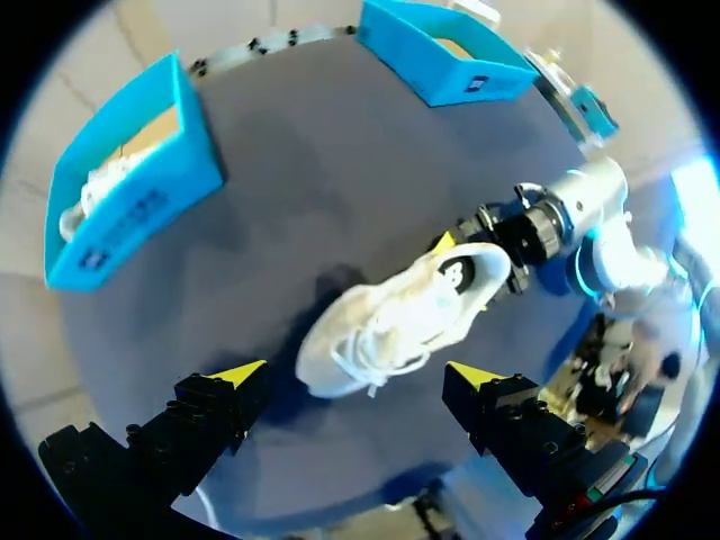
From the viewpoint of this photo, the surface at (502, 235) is 271 mm away.
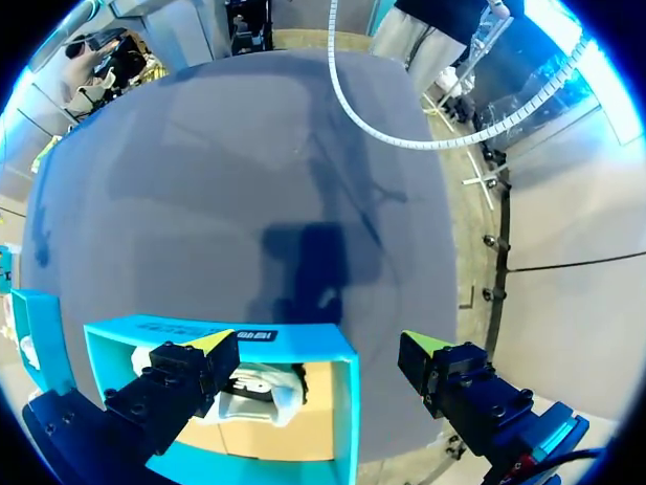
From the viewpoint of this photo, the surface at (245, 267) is 325 mm away.
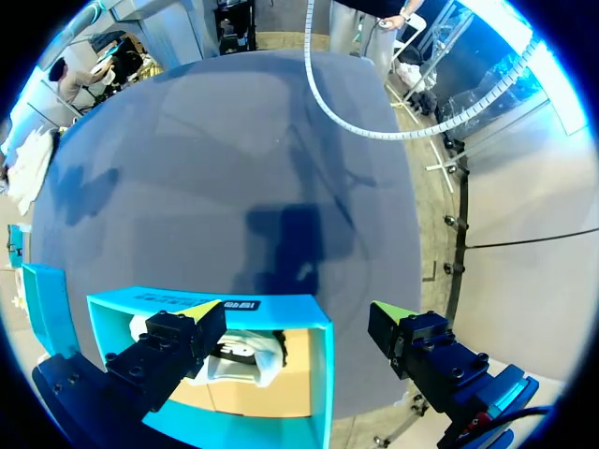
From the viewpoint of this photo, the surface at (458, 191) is 1269 mm away.
